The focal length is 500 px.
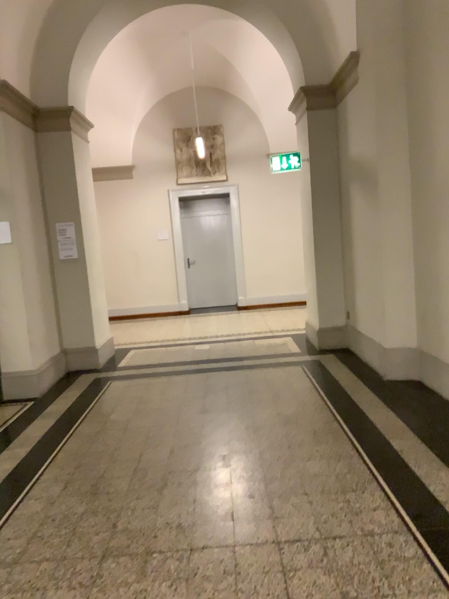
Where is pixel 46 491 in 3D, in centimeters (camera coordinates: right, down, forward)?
(-103, 116, 292)

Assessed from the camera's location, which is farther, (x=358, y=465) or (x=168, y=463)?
(x=168, y=463)

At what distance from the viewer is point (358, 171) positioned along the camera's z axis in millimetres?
4828

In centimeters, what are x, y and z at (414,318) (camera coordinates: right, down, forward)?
(170, 23, 446)

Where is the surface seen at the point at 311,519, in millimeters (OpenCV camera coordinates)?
(428, 1108, 2438)

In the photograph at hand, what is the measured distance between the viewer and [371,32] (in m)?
4.35

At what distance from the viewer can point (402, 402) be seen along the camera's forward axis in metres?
3.94

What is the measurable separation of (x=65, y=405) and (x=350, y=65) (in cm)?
425

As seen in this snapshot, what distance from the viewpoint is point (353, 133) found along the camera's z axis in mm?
4930

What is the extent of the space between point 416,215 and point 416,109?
2.80 ft

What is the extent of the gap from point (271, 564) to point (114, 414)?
234 cm

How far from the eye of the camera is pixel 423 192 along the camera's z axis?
407 cm

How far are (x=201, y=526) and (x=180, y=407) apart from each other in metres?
1.82

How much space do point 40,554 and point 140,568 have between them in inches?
20.1

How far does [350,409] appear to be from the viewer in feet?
12.7

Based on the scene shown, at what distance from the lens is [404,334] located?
455cm

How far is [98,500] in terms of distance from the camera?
2.77 meters

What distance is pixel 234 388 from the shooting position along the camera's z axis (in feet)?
15.3

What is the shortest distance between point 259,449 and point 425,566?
1.37m
